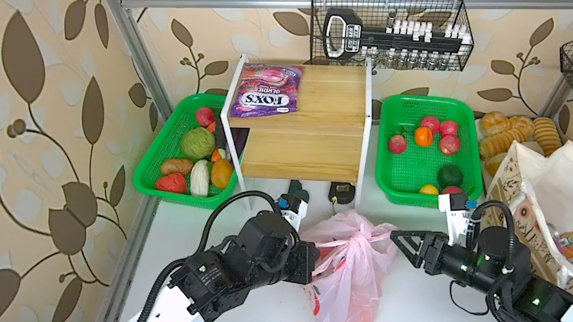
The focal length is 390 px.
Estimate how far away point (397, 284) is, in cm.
87.7
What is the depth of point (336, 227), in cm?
78.0
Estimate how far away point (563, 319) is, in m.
0.532
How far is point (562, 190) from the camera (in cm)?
83.3
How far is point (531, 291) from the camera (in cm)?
58.4
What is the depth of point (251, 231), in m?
0.537
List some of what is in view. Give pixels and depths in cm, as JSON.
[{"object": "green avocado", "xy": [447, 176], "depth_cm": 102.8}, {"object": "red strawberry", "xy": [169, 182], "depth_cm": 99.7}, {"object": "left green vegetable basket", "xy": [190, 163], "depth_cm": 106.7}, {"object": "green cabbage", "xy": [197, 142], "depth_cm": 105.8}]
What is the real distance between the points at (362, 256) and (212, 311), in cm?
29.2
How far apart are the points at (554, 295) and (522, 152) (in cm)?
30.4
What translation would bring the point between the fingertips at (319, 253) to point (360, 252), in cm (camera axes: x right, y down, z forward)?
7.5, -1.2, -4.2
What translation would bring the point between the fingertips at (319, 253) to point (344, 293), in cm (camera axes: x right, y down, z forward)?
4.6, 6.1, -4.3
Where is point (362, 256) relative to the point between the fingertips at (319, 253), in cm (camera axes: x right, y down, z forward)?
8.0, -0.5, -3.8
